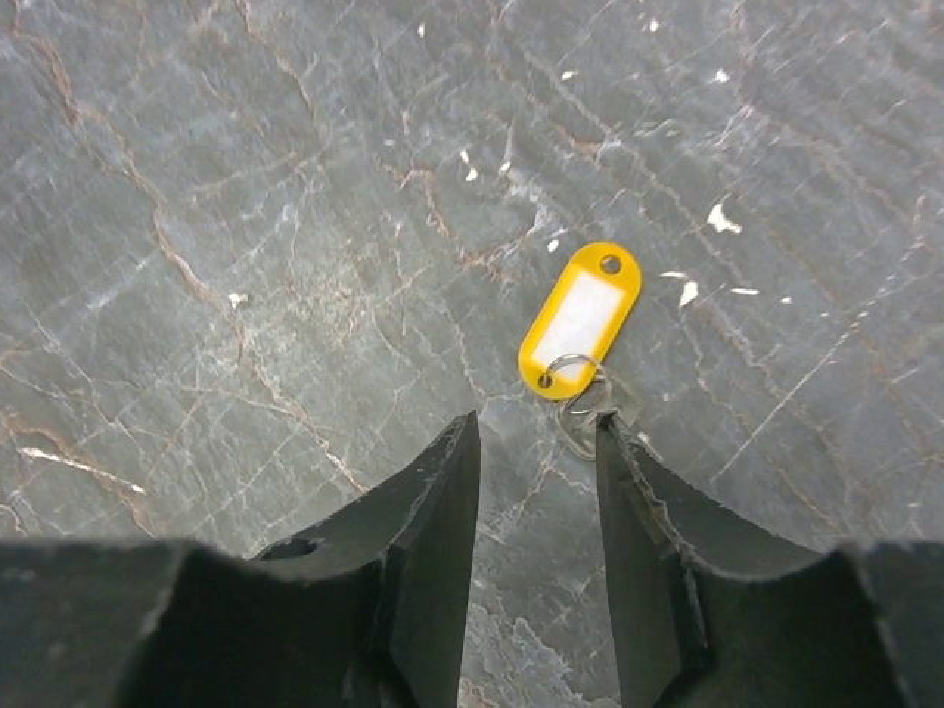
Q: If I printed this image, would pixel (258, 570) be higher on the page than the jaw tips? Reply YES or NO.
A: NO
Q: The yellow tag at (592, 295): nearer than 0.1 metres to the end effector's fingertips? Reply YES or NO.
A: YES
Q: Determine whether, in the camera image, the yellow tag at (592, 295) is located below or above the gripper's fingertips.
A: above
